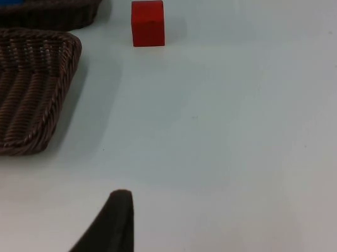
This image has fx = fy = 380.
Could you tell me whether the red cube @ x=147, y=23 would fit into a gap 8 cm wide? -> yes
